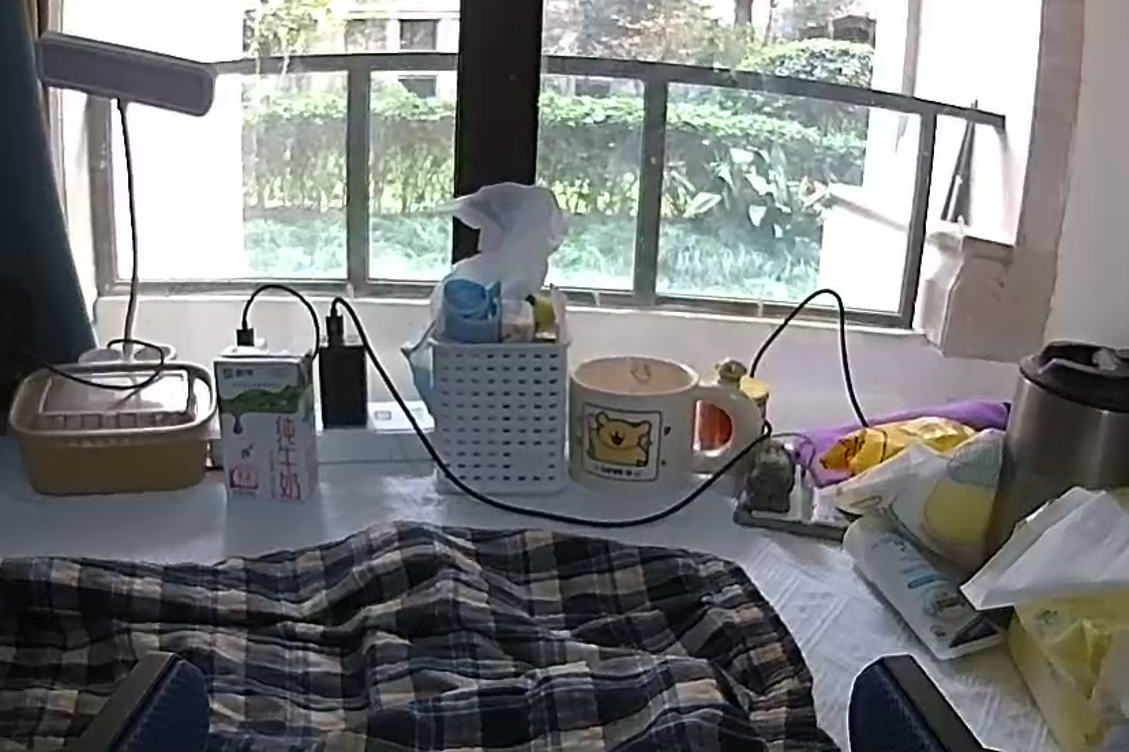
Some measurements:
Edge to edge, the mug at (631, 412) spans 15 cm.
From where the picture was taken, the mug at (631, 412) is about 60 cm away.
